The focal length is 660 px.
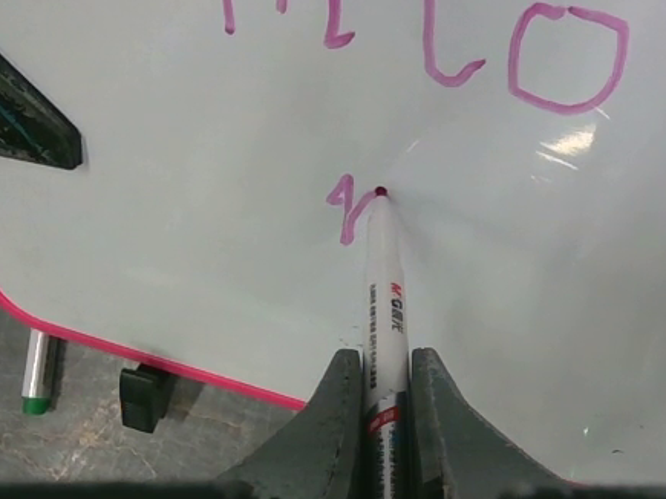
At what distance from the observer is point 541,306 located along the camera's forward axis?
19.9cm

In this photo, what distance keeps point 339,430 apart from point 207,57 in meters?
0.120

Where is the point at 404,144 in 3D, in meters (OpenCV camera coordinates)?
(0.020, -0.028, 0.179)

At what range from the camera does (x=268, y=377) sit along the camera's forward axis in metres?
0.258

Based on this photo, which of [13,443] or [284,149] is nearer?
[284,149]

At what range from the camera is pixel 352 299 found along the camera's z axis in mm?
220

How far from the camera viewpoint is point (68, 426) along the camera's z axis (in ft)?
0.958

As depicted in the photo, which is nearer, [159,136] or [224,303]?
[159,136]

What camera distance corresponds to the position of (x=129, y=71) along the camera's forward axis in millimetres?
191

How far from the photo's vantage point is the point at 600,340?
0.200 m

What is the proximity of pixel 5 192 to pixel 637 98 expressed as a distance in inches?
7.91

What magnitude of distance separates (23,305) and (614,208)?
8.82 inches

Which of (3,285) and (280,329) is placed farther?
(3,285)

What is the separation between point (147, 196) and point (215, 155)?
32 mm

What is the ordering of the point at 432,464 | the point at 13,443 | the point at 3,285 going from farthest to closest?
the point at 13,443, the point at 3,285, the point at 432,464

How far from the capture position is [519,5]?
15.0cm

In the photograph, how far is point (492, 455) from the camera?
85mm

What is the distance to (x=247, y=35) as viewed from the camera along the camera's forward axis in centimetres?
17.4

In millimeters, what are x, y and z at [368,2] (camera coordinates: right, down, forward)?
(9, -58, 160)

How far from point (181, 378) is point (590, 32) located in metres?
0.217

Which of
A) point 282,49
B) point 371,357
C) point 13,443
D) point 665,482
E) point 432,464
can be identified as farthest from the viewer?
point 13,443

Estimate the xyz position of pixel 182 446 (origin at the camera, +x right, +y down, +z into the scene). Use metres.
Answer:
(-0.064, 0.085, 0.288)

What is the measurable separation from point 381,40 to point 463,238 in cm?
6.1
